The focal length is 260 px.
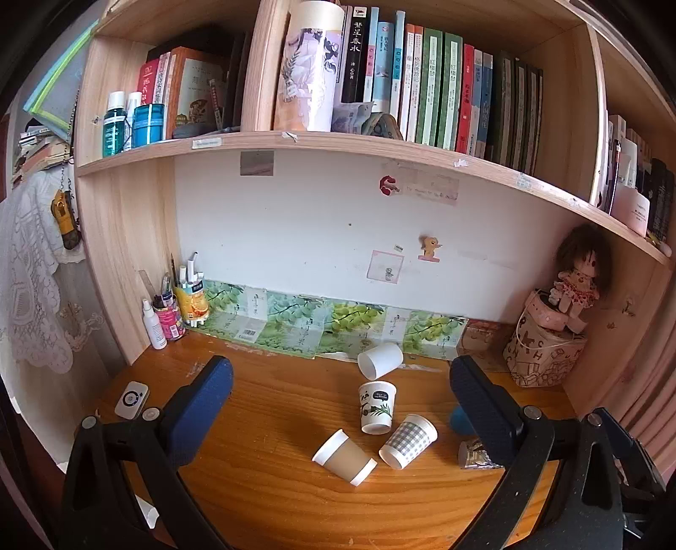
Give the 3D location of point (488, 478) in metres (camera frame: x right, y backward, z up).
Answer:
(0.274, -0.314, -0.358)

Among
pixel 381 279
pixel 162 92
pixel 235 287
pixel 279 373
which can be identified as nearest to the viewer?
pixel 162 92

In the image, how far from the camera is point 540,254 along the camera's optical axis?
1.648ft

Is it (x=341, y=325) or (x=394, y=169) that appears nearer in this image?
(x=394, y=169)

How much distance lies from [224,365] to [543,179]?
17.52 inches

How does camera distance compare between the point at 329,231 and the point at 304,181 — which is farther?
the point at 329,231

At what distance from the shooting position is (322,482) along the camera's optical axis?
32.6 centimetres

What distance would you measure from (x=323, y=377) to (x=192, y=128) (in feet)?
1.90

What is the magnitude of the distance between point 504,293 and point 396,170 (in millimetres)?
405

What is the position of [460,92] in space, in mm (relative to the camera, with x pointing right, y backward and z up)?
(179, -275, 281)

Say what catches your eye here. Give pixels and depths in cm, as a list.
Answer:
- wooden desk (271, 487): 30.6 cm
- checked cup (408, 441): 35.0 cm
- brown-sleeved cup (344, 457): 32.3 cm
- panda-print cup (377, 407): 41.4 cm
- plain white cup (380, 360): 53.2 cm

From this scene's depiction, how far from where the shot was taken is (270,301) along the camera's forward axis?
66.3cm

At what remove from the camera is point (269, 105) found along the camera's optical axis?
22.2 cm

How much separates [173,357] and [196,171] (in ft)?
1.49

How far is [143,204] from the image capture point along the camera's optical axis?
1.475ft

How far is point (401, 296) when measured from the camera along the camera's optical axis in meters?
0.61

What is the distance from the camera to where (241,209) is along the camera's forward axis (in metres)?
0.56

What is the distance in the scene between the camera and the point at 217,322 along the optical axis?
659mm
